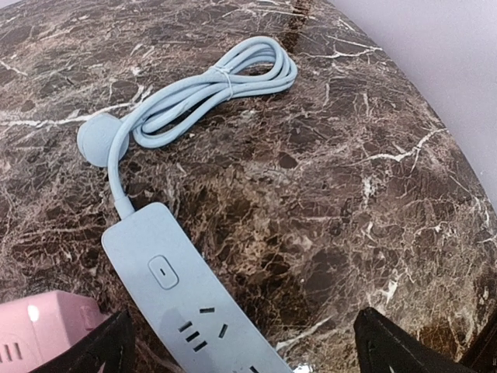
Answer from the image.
I need the gripper to get closer to the round blue plug at (97, 140). In the image, should it go down or up?
A: down
B: up
B
Relative to the pink box at (39, 330), is the light blue power strip at (175, 287) on the left or the right in the image?
A: right
B: left
A
Destination is the round blue plug at (97, 140). Moving the pink box at (39, 330) there: closer to the camera or farther from the camera?
A: farther
B: closer
A
